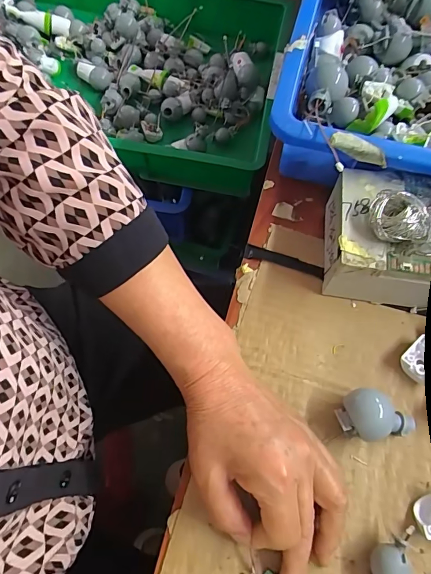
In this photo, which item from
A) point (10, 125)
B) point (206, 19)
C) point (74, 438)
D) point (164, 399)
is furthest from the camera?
point (206, 19)

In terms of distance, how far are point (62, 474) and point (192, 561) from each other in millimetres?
107

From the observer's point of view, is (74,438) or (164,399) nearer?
(74,438)

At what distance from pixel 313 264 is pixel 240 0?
2.005 ft

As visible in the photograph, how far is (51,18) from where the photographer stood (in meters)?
0.714

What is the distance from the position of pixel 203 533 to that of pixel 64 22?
0.818 meters

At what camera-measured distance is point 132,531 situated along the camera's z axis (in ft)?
2.415

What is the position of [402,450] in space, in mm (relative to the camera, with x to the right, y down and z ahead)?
(141, 123, 303)

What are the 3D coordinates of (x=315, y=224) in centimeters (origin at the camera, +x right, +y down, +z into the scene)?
(9.3, -5.9, 38.1)

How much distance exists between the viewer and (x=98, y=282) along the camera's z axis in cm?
26.6

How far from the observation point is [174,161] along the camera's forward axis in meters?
0.583

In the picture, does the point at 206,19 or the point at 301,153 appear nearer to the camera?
the point at 301,153

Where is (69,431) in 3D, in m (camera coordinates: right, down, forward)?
(-0.109, 0.107, 0.304)

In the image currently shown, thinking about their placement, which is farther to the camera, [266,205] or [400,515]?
[266,205]

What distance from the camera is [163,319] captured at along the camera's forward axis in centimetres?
26.4

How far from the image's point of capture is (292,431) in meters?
0.258

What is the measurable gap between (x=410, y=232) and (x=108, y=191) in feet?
0.700

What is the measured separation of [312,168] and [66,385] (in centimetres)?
27.9

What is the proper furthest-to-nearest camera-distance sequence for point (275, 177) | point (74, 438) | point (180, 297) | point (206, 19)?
point (206, 19)
point (275, 177)
point (74, 438)
point (180, 297)

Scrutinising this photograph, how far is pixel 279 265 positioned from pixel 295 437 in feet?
0.503

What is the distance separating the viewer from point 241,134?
2.224 ft

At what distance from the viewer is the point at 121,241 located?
258mm

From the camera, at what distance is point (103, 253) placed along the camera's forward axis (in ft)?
0.834
